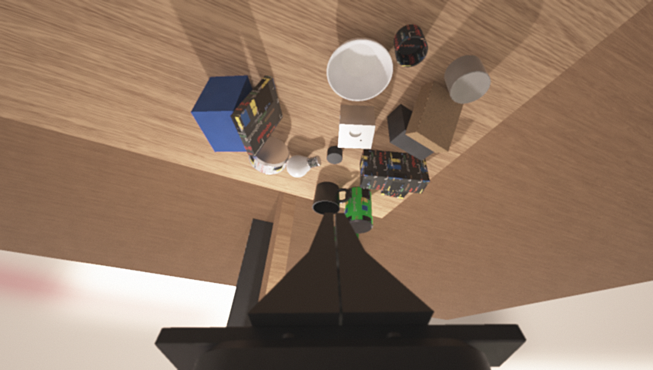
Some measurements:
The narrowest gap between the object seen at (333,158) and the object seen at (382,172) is 1.8 inches.
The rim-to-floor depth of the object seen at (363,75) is 1.4 inches.
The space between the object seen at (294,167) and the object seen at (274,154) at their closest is 0.4 inches.
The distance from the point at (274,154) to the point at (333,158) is 5.3 inches.
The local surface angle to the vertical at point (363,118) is 0 degrees.
